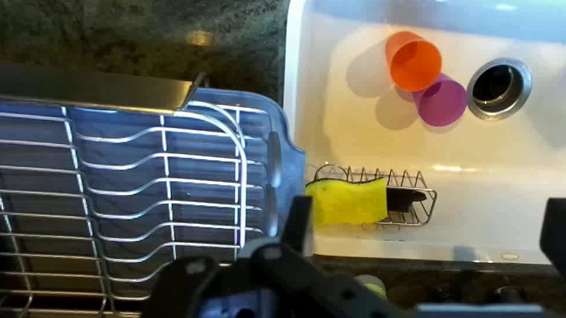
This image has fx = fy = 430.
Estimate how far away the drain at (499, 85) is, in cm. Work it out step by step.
Physical size ~ 10.2 cm
Edge pixels: (499, 59), (499, 119)
Apparent size = 119 - 59 = 60 px
Depth = focal length * physical size / apparent size = 430 * 10.2 / 60 = 73.1 cm
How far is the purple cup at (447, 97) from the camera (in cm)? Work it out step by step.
Physical size ~ 7.7 cm
Edge pixels: (419, 116), (463, 87)
Apparent size = sqrt((463 - 419)**2 + (116 - 87)**2) = 53 px
Depth = focal length * physical size / apparent size = 430 * 7.7 / 53 = 62.5 cm
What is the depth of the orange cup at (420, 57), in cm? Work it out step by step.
Physical size ~ 7.5 cm
Edge pixels: (388, 66), (439, 53)
Apparent size = sqrt((439 - 388)**2 + (66 - 53)**2) = 53 px
Depth = focal length * physical size / apparent size = 430 * 7.5 / 53 = 60.8 cm
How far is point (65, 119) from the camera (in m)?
0.420
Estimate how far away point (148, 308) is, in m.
0.093
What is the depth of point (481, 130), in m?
0.738
